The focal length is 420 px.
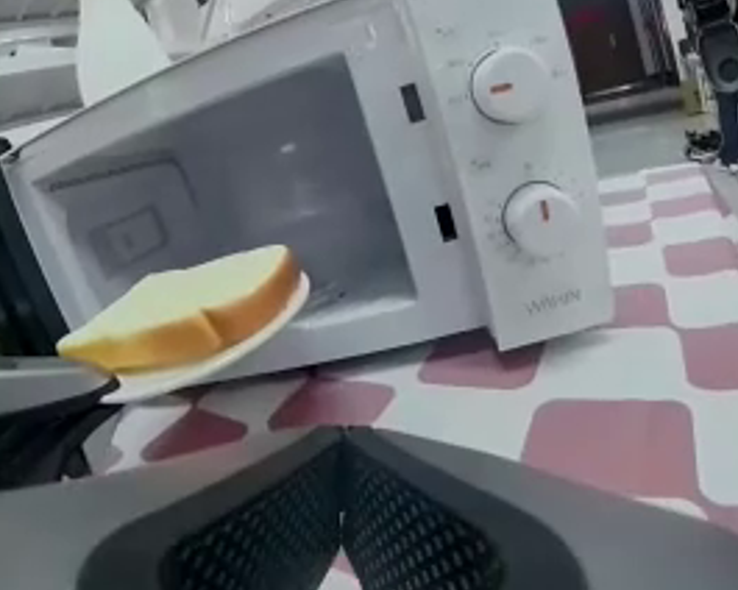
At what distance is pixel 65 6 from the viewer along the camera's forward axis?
1.253 m

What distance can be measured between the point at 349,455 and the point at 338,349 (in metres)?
0.206

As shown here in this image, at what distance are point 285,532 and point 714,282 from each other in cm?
33.2

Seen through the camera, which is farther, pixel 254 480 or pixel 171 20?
pixel 171 20

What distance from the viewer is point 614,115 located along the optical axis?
4.440m

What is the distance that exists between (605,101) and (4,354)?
18.703ft

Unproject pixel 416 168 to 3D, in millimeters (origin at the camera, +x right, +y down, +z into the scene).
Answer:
(30, -78, 251)

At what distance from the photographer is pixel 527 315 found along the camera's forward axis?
25.2 cm

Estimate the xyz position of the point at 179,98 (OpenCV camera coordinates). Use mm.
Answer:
(-125, -127, 242)

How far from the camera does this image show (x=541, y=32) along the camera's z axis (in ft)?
0.599

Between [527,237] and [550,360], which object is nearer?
[527,237]

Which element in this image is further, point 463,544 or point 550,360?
point 550,360

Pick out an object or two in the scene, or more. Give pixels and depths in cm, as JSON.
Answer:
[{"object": "bread", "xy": [196, 307], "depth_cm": 20.9}, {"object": "microwave", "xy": [380, 160], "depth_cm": 25.1}]

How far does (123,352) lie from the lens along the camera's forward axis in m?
0.197

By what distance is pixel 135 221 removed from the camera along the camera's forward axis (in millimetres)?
446

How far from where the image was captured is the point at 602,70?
444.3 cm

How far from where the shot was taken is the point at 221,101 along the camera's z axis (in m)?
0.246

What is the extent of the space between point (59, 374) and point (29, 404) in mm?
20
